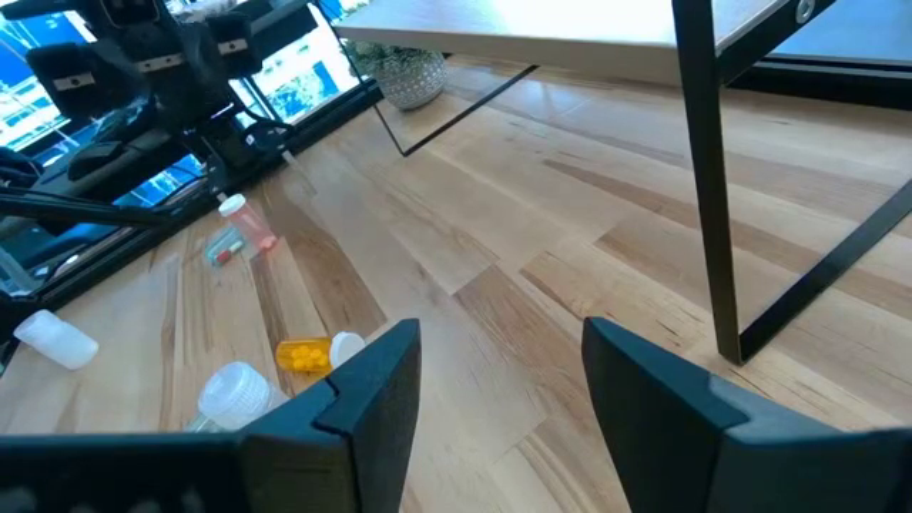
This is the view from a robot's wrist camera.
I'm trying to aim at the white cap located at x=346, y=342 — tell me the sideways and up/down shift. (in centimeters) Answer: 8.6 centimetres to the left / 9.8 centimetres down
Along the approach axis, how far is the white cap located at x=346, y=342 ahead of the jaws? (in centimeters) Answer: 15.9 centimetres
